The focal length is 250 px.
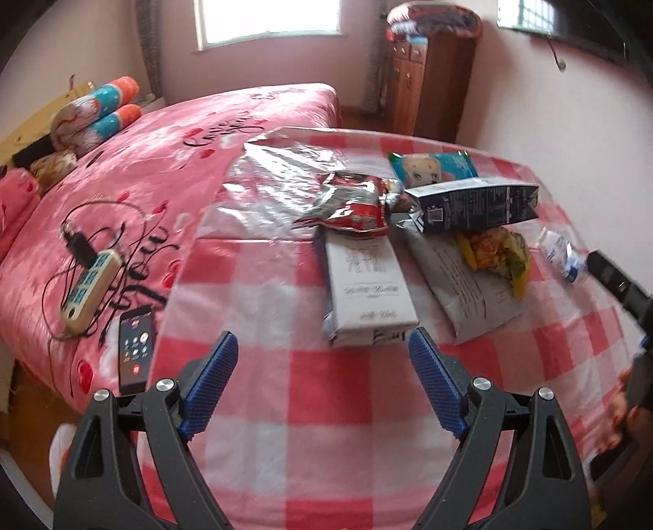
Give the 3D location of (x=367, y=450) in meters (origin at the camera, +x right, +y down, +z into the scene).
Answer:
(0.029, 0.120, 0.129)

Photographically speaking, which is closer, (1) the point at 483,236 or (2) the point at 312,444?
(2) the point at 312,444

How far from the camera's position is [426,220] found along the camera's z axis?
18.9cm

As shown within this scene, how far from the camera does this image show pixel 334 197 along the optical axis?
0.215 metres

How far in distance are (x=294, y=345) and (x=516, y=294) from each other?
0.203m

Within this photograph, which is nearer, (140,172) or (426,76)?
(140,172)

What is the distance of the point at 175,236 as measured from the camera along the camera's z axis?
0.392 meters

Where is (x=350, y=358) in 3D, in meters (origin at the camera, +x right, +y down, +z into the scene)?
(0.020, 0.067, 0.171)

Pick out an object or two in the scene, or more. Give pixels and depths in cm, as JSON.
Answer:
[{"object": "grey pouch", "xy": [461, 281], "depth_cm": 18.1}, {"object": "bed", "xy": [172, 163], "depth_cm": 58.2}, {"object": "red snack bag", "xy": [351, 204], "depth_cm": 20.9}, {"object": "dark carton", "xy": [473, 205], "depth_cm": 17.8}, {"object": "white box", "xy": [367, 285], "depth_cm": 16.8}, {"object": "yellow wrapper", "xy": [496, 255], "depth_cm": 17.4}]

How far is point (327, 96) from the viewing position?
104.2 centimetres

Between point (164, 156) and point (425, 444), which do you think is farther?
point (164, 156)

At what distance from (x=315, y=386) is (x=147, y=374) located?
0.227 metres

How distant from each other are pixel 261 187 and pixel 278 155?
82 mm

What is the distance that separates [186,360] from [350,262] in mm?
148

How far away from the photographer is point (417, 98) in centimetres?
117.9

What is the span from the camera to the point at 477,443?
43 millimetres

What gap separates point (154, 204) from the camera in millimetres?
465

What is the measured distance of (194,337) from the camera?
176 millimetres
